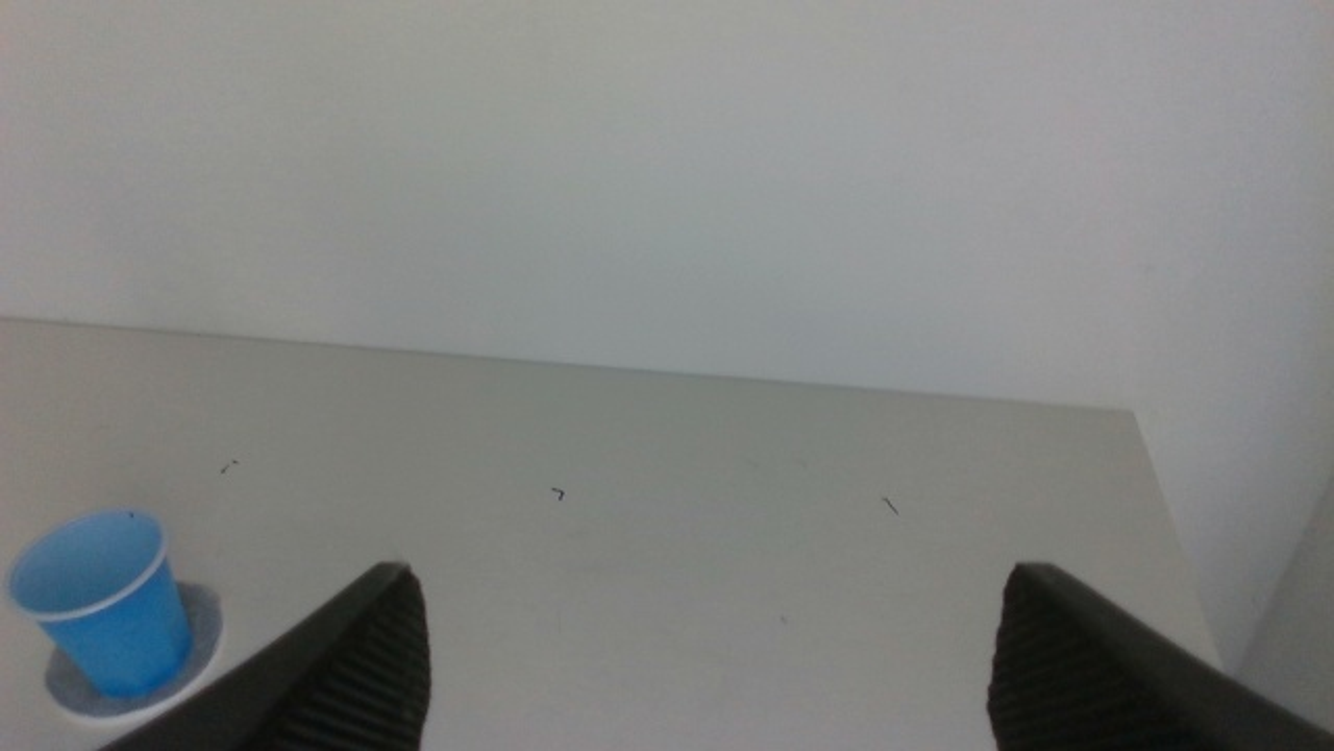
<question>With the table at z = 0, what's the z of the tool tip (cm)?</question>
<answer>31.1 cm.</answer>
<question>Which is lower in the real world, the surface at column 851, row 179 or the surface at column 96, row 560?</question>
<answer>The surface at column 96, row 560.</answer>
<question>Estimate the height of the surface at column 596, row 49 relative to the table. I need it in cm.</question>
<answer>23.3 cm.</answer>
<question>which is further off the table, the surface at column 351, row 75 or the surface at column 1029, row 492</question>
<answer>The surface at column 351, row 75.</answer>
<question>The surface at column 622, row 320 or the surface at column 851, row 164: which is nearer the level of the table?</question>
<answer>The surface at column 622, row 320.</answer>
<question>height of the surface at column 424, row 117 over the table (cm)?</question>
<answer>18.8 cm.</answer>
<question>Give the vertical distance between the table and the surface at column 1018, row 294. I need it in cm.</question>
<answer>8.0 cm.</answer>
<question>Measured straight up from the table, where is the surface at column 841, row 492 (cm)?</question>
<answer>0.0 cm.</answer>
